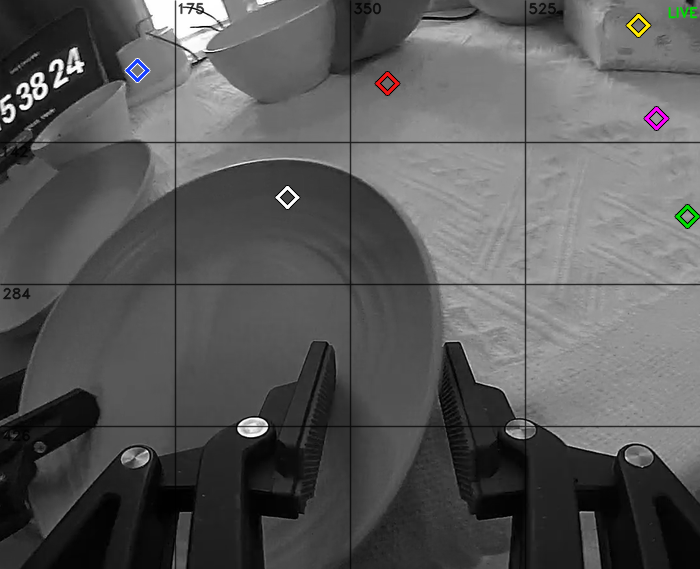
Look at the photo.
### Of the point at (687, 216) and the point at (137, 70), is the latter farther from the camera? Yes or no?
yes

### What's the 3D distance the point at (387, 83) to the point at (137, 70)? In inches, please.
14.7 inches

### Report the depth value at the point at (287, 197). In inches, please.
6.9 inches

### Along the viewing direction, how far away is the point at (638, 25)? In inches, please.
7.3 inches

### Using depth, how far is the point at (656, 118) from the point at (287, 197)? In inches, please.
8.9 inches

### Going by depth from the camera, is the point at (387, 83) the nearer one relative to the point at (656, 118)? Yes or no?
no

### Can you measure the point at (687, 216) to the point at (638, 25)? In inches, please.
6.8 inches

